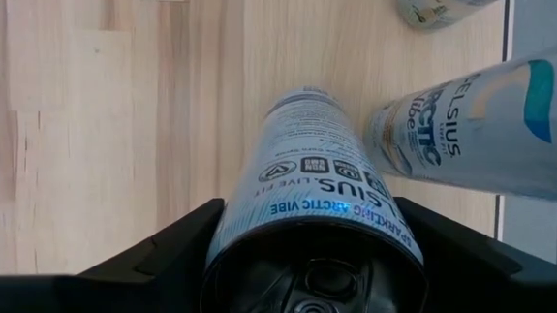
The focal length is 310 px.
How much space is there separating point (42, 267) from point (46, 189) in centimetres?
6.5

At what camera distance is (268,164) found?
0.300 feet

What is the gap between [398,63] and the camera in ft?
0.75

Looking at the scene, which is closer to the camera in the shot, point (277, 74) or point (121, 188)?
point (277, 74)

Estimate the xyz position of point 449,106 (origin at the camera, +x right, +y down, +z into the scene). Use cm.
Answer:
(7.4, -2.2, 13.3)

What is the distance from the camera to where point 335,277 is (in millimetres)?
70

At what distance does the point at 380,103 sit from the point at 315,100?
86 millimetres

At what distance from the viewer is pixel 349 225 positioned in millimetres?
64

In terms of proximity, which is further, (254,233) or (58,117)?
(58,117)

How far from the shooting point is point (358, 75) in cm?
22.8

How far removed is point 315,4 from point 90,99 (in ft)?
0.63

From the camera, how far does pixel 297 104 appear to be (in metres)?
0.15

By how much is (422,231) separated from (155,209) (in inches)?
9.05

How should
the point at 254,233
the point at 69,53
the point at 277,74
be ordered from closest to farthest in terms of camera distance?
the point at 254,233 < the point at 277,74 < the point at 69,53

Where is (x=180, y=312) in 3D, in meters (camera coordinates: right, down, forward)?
(-0.021, 0.034, 0.069)

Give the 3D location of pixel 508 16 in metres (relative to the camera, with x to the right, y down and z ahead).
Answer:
(0.180, -0.110, 0.242)

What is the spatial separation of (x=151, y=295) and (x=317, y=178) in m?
0.04

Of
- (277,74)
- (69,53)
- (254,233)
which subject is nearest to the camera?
(254,233)

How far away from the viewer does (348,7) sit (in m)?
0.23

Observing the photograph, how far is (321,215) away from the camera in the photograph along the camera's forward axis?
6.4 centimetres

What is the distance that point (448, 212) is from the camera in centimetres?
24.2

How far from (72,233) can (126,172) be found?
0.221 feet

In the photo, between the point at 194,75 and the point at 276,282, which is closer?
the point at 276,282
